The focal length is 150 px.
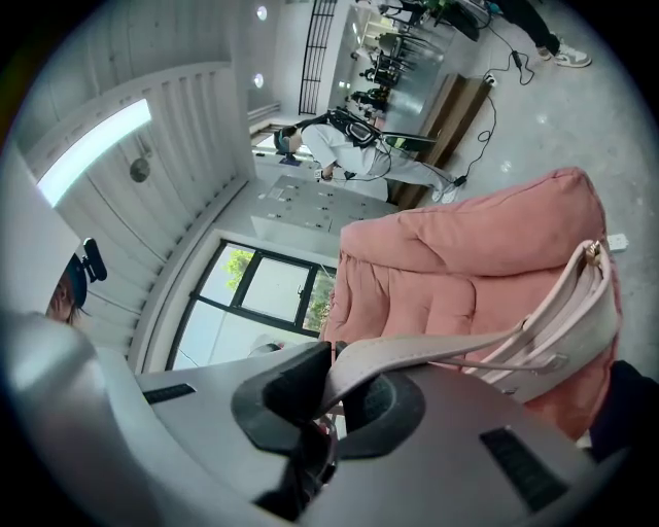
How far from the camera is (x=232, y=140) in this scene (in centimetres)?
184.4

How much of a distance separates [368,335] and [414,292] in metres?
0.23

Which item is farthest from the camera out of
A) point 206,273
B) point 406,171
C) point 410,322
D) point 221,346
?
point 206,273

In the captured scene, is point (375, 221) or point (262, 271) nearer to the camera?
point (375, 221)

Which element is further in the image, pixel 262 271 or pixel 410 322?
pixel 262 271

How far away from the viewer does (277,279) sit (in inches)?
84.21

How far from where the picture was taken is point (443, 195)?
1234 mm

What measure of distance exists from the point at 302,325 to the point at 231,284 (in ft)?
3.86

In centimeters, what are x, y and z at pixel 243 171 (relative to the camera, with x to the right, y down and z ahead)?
(-170.2, -179.9, 241.9)

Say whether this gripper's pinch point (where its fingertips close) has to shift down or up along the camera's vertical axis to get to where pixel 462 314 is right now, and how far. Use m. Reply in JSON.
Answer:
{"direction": "down", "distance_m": 0.101}

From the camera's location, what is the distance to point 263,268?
2.17 meters

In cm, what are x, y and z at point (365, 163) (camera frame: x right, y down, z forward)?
(24.1, -81.9, 108.5)

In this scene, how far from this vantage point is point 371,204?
2.05 meters

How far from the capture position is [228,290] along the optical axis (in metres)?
1.94

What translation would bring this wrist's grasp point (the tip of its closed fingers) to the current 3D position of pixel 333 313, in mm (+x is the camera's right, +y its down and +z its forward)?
(2, 136, 517)

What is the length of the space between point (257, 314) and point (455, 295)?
2042 mm

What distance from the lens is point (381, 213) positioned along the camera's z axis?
78.78 inches

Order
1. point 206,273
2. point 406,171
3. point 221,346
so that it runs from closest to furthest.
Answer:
point 406,171
point 221,346
point 206,273

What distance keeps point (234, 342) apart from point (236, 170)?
2.89 meters

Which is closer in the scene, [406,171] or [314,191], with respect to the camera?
[406,171]

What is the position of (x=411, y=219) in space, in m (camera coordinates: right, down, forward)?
(0.237, -0.146, 0.442)

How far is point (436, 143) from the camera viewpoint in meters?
1.34

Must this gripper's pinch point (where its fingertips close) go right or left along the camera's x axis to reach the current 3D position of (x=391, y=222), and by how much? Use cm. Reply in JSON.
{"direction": "right", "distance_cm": 19.6}

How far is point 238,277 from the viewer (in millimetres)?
2054

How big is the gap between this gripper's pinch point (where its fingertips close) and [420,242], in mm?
467

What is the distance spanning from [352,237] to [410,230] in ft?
0.77

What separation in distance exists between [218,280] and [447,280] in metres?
2.58
